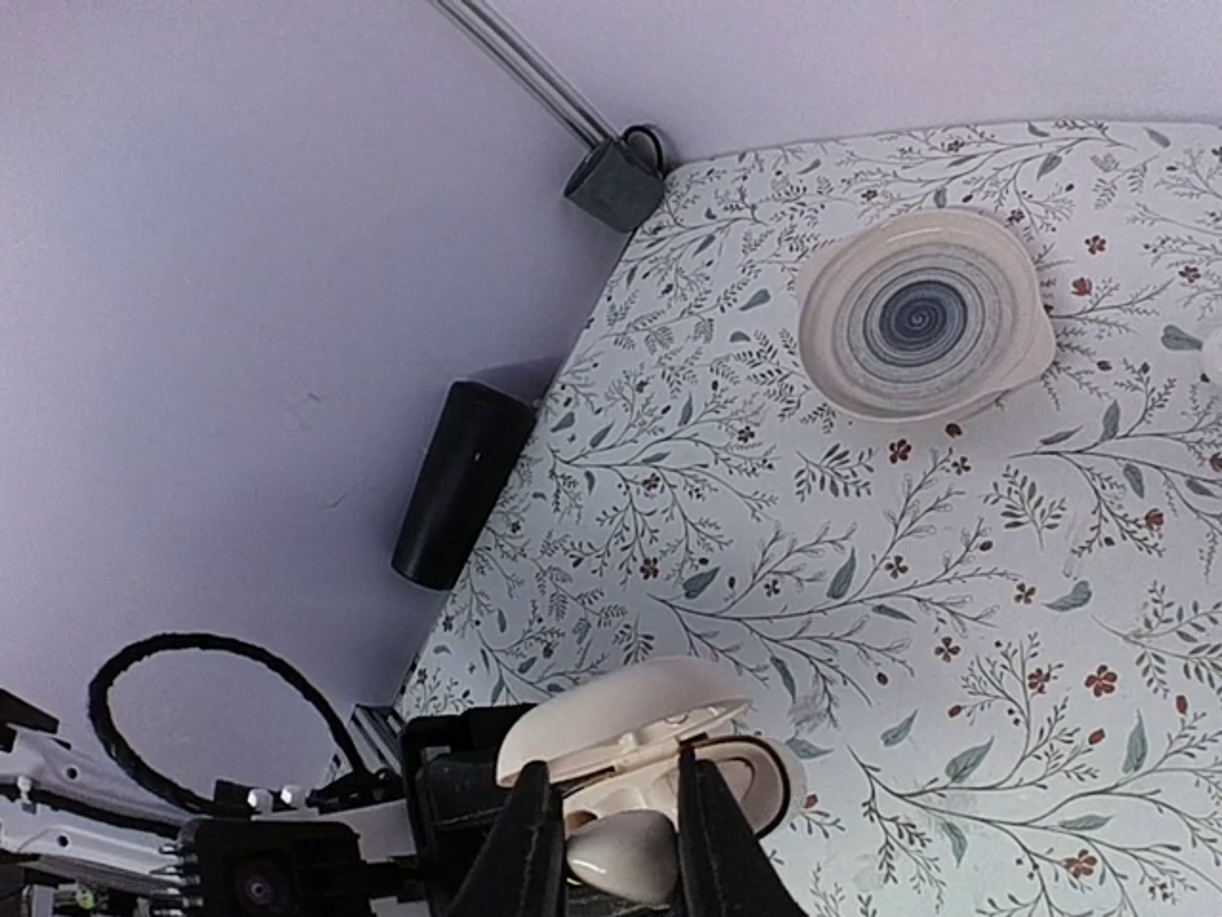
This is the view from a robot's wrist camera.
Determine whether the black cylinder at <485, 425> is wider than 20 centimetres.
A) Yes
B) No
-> B)
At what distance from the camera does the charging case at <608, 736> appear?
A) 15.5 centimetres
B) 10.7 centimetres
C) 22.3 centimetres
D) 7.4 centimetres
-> B)
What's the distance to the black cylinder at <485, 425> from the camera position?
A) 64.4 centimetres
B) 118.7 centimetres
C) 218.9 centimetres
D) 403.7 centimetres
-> A)
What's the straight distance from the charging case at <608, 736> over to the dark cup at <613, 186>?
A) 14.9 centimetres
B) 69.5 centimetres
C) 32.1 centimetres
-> B)
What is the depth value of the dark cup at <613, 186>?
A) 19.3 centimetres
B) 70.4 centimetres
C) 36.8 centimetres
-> B)
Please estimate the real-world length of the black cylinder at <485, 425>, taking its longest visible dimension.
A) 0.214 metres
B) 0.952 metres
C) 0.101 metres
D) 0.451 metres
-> A)
